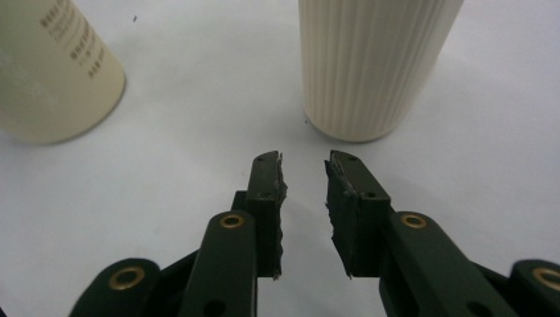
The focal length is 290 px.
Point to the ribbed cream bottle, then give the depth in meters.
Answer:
[377, 65], 0.108 meters

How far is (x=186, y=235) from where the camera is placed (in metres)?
0.138

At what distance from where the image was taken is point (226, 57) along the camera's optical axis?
0.640 feet

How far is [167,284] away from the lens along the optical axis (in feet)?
0.200

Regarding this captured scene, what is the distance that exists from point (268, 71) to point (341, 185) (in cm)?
12.0

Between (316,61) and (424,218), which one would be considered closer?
(424,218)

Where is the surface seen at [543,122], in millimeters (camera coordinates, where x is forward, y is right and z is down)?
(145, 135, -18)

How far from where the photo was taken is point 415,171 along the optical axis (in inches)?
5.54

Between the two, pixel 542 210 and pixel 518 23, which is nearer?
pixel 542 210

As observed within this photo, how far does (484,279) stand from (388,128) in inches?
4.05

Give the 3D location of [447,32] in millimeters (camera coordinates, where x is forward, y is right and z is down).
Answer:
(109, 64, -48)

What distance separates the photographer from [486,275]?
0.061 meters

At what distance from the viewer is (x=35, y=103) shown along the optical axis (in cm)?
14.7

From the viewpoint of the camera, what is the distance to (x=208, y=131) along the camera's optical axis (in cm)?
16.6

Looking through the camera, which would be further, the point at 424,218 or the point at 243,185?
the point at 243,185

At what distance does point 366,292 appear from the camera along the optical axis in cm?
11.8

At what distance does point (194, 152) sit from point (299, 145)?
0.191 ft

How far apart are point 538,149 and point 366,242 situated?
0.407 feet
